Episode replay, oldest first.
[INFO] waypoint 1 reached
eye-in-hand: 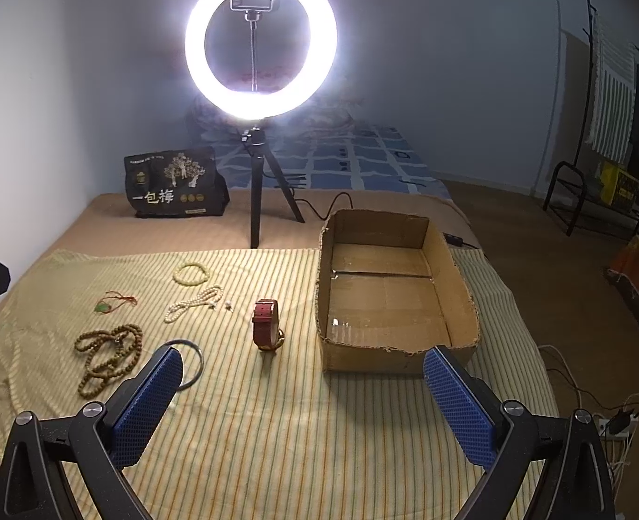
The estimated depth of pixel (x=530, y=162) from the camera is one hundred forty-nine centimetres.
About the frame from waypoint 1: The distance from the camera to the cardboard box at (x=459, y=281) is thirty-two centimetres.
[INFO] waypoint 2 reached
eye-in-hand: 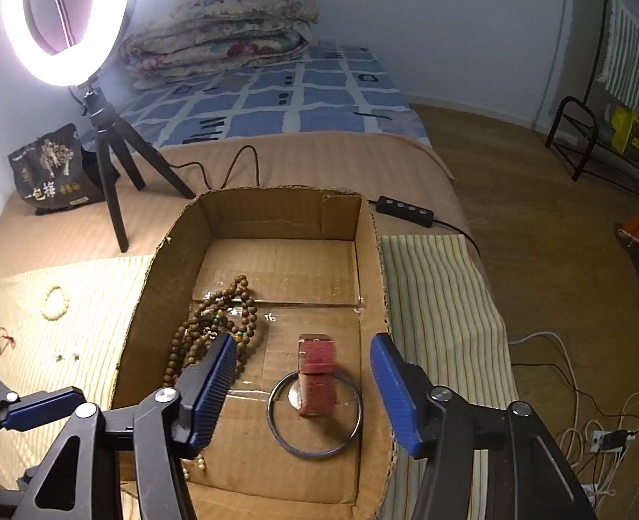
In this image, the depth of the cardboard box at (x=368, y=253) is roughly twenty-three centimetres.
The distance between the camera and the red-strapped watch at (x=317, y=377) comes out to sixteen centimetres.
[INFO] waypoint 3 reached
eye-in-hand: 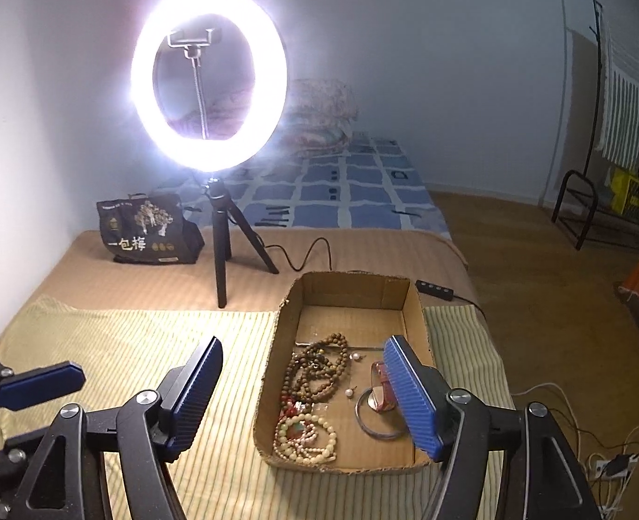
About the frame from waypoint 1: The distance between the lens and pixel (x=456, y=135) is one hundred fifty centimetres.
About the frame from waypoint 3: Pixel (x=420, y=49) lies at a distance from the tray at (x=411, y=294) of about one hundred forty-four centimetres.
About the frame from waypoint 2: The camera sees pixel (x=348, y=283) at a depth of twenty-six centimetres.
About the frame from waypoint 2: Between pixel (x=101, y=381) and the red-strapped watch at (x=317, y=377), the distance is twenty-one centimetres.
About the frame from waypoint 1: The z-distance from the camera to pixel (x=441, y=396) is nine centimetres.
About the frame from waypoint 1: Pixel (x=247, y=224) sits fifty-four centimetres from the camera.
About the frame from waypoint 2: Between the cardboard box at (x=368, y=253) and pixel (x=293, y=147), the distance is twenty-six centimetres.
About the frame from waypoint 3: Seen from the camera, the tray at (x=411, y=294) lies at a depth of thirty-eight centimetres.
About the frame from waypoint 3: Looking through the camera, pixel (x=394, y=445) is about twenty-five centimetres away.
